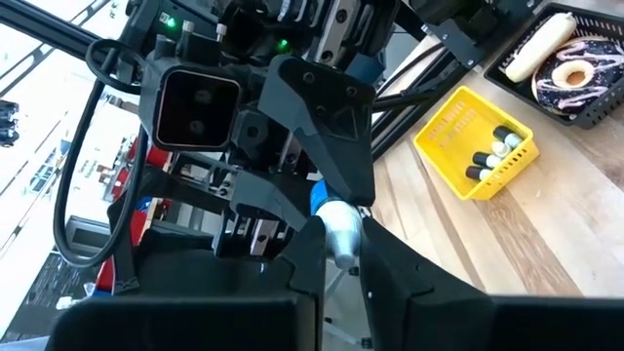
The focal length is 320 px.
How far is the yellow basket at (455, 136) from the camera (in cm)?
47.4
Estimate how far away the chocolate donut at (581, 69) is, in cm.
35.7
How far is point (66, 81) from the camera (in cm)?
378.9
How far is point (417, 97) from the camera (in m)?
0.573
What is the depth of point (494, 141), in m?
0.451
